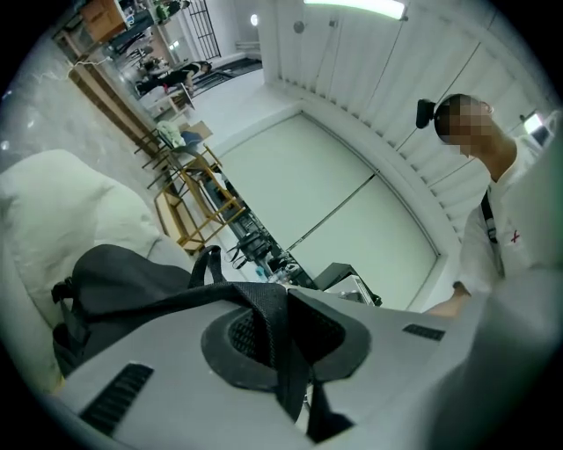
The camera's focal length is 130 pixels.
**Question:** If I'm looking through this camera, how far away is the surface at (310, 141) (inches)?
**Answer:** The camera is 74.7 in from the surface at (310, 141).

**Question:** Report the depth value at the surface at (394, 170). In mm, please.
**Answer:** Around 1499 mm.

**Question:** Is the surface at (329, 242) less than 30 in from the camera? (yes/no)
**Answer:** No

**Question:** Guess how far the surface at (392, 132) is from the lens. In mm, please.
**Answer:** That's 1348 mm.

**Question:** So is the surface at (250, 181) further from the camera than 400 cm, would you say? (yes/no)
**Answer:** No

